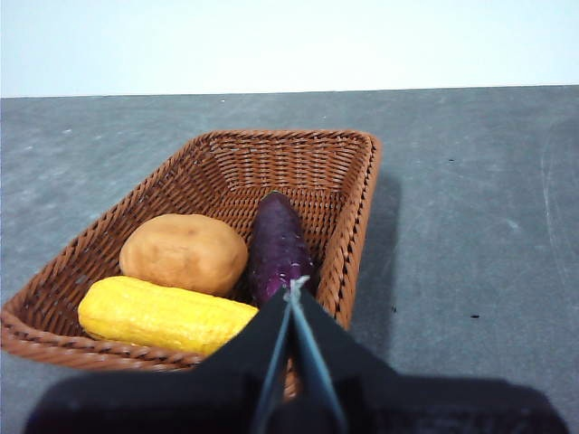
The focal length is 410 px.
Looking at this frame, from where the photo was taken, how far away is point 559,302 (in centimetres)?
27.9

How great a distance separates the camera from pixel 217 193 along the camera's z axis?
1.368 ft

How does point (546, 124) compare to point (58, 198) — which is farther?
point (546, 124)

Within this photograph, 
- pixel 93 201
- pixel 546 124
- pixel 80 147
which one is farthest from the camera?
pixel 80 147

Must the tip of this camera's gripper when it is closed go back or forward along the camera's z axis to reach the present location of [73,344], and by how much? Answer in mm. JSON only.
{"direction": "forward", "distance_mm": 64}

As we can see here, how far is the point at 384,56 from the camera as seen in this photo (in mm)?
685

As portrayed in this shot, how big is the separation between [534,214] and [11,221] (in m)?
0.516

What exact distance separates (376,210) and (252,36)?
1.536 ft

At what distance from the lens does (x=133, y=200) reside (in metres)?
0.324

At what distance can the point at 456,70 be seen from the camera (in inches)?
26.45

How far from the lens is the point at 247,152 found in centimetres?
42.5

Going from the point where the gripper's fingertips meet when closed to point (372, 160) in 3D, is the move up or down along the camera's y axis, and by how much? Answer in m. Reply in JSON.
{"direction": "up", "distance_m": 0.073}

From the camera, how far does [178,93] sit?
80.1 centimetres

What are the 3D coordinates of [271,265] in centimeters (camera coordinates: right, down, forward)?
(-1.6, 3.1, 25.5)

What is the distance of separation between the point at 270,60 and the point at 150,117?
0.232m

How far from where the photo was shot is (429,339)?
0.862 ft

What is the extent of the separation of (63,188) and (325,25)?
18.57 inches

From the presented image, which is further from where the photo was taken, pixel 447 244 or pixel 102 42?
pixel 102 42

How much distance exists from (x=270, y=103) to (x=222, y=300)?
1.730ft

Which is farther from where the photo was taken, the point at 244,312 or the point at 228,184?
the point at 228,184

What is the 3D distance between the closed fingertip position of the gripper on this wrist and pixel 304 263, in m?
0.125

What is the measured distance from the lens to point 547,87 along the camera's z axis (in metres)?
0.643

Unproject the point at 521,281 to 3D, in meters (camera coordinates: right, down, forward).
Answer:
(0.164, 0.048, 0.298)

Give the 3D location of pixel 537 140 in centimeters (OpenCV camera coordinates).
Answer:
(28.6, -8.9, 48.6)

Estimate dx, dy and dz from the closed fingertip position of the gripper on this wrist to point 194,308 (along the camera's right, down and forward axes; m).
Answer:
(-0.057, 0.027, 0.097)

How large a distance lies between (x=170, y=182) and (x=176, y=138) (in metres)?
0.255

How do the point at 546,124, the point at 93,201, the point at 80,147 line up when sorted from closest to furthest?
the point at 93,201, the point at 546,124, the point at 80,147
